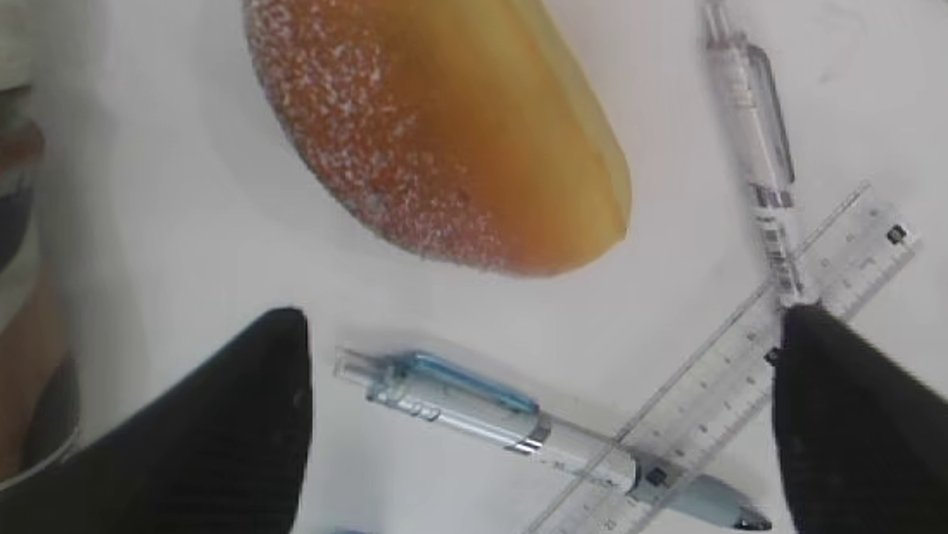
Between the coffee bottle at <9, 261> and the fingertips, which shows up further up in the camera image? the coffee bottle at <9, 261>
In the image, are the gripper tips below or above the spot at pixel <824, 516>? above
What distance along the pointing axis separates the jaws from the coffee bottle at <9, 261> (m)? 0.053
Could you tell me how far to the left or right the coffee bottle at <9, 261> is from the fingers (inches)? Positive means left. +4.3
